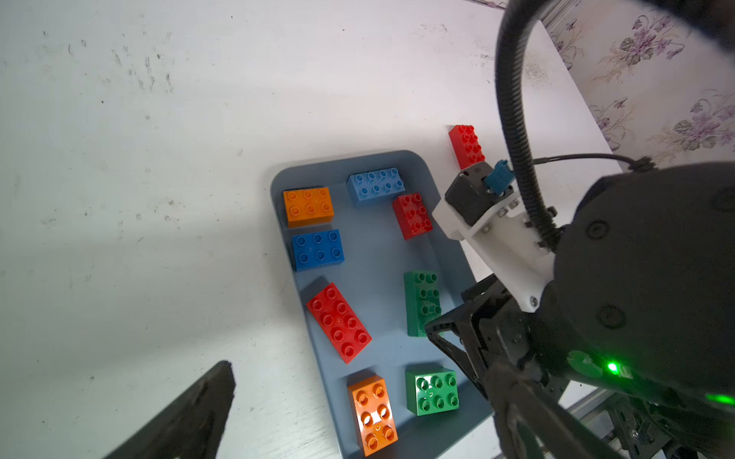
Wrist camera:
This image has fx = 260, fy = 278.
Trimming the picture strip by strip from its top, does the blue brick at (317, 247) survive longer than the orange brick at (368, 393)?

No.

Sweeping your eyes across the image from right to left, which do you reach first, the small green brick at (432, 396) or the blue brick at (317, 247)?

The small green brick.

